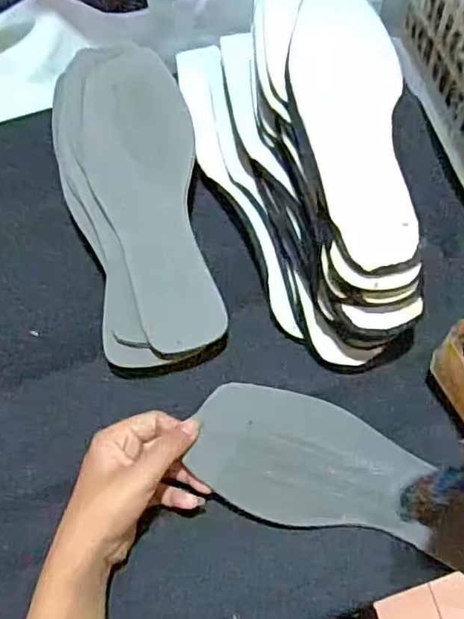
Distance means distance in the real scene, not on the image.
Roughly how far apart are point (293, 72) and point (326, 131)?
2.26 inches

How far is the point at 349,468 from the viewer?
0.388m

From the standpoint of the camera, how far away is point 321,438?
395 mm

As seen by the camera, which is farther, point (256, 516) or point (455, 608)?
point (455, 608)

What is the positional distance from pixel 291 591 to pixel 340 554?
0.040m

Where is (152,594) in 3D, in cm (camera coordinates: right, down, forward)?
(-5.2, 18.7, 37.3)

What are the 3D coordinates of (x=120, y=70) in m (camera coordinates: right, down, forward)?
(-0.086, -0.184, 0.473)

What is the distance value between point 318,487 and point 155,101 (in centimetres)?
31.6

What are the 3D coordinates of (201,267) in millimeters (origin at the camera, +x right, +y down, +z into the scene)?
(-22, -30, 436)

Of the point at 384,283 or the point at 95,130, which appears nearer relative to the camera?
the point at 384,283

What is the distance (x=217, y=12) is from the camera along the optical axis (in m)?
0.663

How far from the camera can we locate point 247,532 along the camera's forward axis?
0.382 m

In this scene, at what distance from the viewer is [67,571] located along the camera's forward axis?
0.332 meters

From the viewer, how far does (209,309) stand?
42.3 centimetres

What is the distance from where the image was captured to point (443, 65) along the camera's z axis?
483 millimetres

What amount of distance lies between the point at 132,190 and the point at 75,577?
27.6 cm

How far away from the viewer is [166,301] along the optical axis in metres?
0.424

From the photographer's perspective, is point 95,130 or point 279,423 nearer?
point 279,423

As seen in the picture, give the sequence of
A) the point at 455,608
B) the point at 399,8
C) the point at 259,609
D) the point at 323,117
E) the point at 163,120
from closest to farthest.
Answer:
the point at 259,609
the point at 323,117
the point at 163,120
the point at 399,8
the point at 455,608

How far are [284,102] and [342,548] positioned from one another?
0.316m

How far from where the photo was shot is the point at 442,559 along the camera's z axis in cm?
36.2

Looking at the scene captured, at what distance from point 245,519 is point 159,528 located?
0.192ft

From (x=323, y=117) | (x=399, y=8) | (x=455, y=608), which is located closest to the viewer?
(x=323, y=117)
